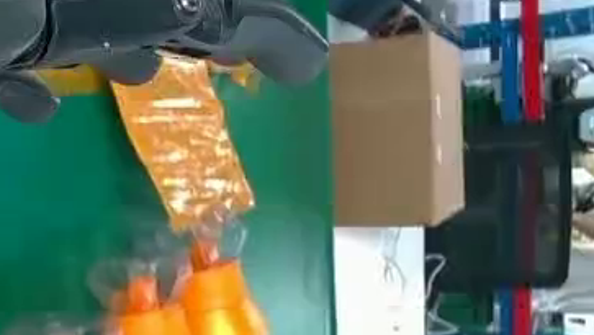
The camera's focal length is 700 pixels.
Give the 3D distance separating pixel (378,188) and pixel (179,107). Answer in millimeters. Roughly is fine. Digits only.
=> 428
Find the distance between pixel (370,180) and the camera. Answer in millimeters. Roughly is fine. Digits only.
=> 872
What is the Euclidean distance between pixel (346,66) and pixel (531,160)? Answer in millimeters. Roughly is fine. Digits only.
=> 1590
Which sits in front relative to the camera, pixel (179,107) or pixel (346,66)?
=> pixel (179,107)
